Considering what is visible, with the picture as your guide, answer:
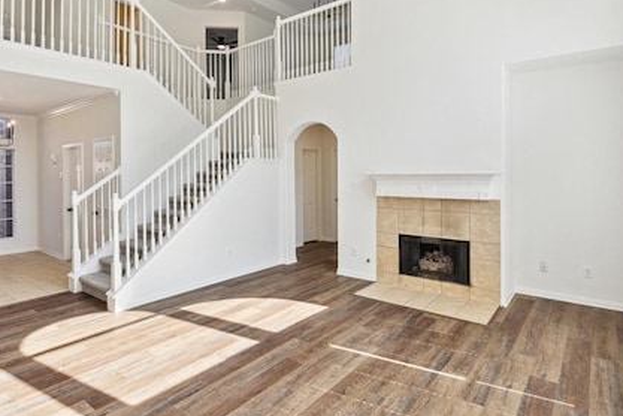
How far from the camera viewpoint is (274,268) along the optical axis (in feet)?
20.0

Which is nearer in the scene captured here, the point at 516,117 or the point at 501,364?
the point at 501,364

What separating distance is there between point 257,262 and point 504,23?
4573mm

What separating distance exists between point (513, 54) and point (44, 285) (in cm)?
666

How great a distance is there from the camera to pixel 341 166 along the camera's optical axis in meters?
5.72

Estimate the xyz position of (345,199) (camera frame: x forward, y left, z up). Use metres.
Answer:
(5.71, -0.52, 0.16)

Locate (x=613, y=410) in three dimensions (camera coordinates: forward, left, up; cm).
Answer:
(259, -192, -126)

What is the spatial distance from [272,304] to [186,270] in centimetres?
127

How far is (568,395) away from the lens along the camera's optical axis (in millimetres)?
2754

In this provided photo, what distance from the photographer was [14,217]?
7400 mm

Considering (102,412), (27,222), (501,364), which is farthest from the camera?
(27,222)

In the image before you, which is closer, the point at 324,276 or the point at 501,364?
the point at 501,364

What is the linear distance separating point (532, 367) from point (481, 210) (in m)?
1.82

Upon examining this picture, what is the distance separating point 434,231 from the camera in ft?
15.9

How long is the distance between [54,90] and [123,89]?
95 cm

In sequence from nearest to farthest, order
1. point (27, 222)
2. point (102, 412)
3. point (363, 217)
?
point (102, 412), point (363, 217), point (27, 222)

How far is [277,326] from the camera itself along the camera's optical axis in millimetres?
3879

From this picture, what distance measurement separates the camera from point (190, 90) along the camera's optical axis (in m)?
6.77

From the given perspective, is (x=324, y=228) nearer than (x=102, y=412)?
No

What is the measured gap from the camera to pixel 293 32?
6.41 m

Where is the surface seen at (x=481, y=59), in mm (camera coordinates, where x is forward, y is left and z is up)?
(4294, -2002, 1763)

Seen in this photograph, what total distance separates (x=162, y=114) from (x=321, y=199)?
401 centimetres

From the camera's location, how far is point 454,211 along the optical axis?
466cm
